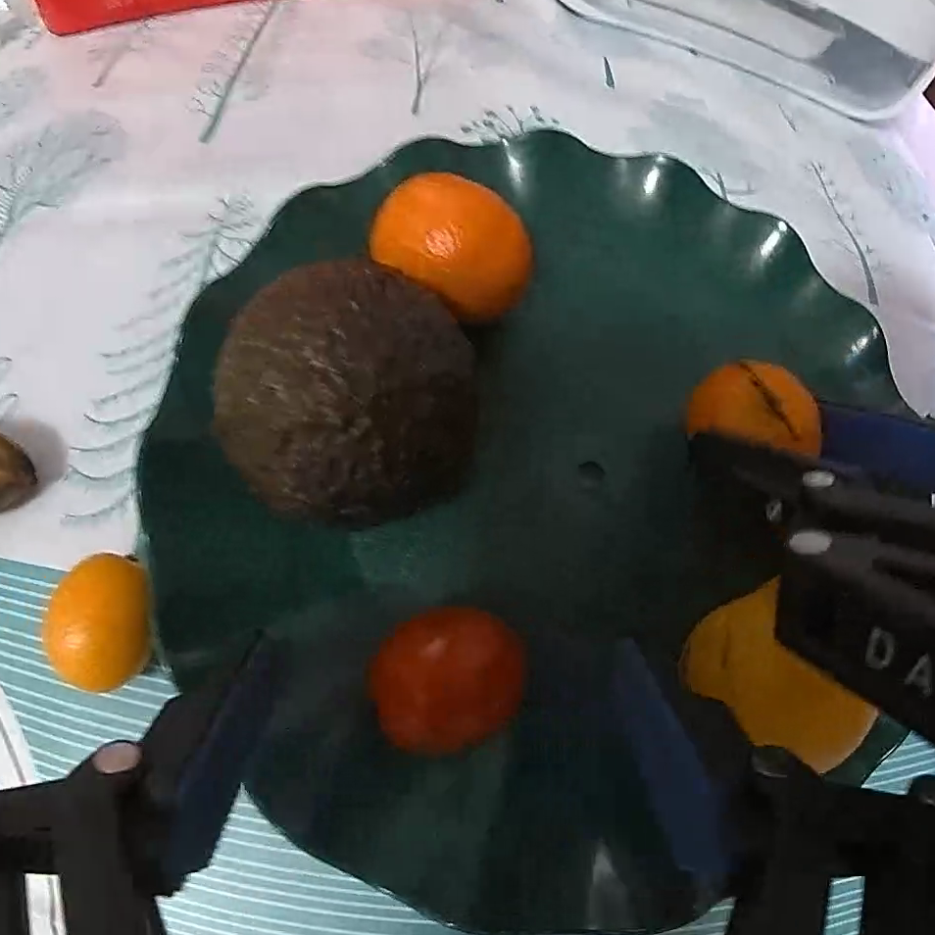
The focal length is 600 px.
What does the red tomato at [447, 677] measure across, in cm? I'd say 3.4 centimetres.
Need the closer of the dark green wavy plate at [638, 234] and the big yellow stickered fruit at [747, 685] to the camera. The big yellow stickered fruit is closer to the camera.
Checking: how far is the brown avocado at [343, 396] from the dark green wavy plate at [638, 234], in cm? Approximately 13.3 centimetres.
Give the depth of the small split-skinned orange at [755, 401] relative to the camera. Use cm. About 14.0 centimetres.
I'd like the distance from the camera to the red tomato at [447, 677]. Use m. 0.121 metres.
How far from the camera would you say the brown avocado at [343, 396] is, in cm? Close to 11.3 centimetres.
